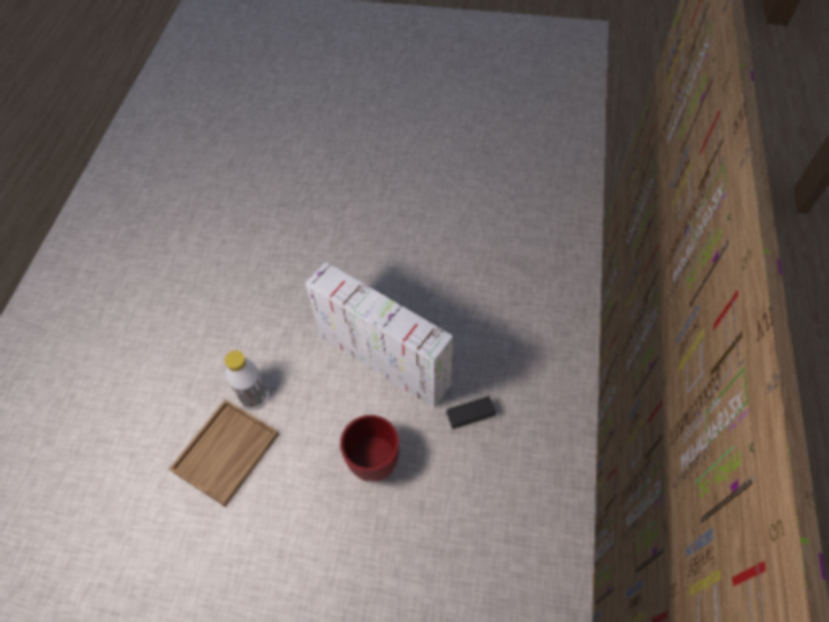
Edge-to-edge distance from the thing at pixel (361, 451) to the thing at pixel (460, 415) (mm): 92
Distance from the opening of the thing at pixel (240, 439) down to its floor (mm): 12
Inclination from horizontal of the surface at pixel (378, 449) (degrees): 1
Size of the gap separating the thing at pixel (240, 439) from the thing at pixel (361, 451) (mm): 115
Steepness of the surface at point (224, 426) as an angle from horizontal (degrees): 1
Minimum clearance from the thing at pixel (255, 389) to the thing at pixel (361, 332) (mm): 129
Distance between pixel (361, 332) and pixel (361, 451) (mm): 187
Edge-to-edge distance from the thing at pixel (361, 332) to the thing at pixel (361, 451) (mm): 80
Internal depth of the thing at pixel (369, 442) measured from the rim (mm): 68
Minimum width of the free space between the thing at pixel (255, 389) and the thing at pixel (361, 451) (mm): 158
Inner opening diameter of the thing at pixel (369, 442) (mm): 79
